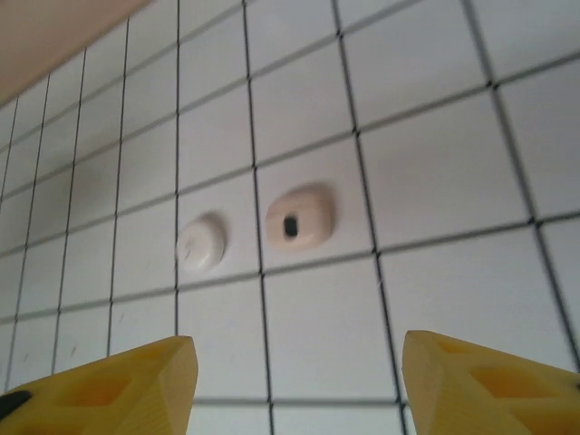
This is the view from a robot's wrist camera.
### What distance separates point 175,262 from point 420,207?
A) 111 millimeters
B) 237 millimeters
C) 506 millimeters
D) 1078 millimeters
B

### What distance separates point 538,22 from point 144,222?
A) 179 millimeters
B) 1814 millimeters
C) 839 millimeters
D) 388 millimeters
D

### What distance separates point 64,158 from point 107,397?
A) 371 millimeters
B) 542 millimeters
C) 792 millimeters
B

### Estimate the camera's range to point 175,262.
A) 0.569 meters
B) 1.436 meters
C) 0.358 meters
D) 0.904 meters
C

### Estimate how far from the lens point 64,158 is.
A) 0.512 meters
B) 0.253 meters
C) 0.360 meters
A

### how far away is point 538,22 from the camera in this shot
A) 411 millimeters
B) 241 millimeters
B

